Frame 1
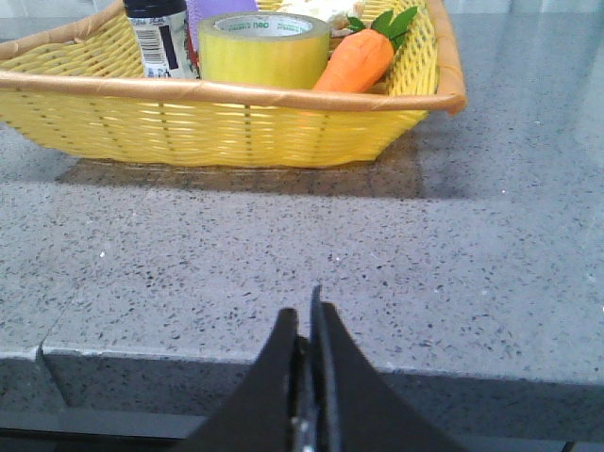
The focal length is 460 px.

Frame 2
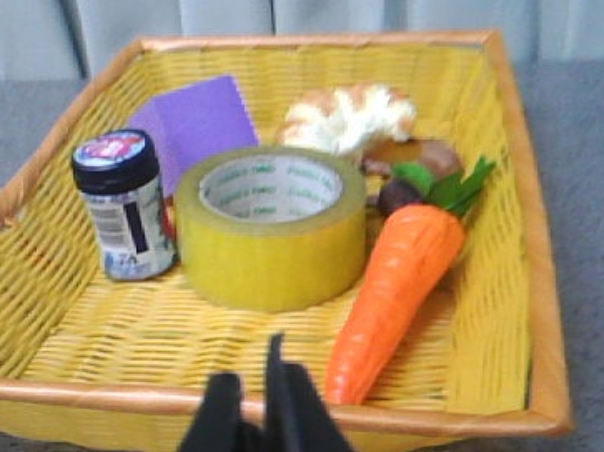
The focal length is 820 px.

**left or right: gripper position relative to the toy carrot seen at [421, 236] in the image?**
left

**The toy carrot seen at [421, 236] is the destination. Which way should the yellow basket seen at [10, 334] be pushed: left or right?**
right

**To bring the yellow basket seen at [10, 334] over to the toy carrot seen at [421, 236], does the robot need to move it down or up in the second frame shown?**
up

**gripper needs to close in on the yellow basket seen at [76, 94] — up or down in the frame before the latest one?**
up

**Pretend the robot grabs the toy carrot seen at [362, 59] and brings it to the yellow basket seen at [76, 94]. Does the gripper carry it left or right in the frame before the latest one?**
left

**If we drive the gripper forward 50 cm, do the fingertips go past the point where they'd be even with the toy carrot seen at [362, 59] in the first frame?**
yes

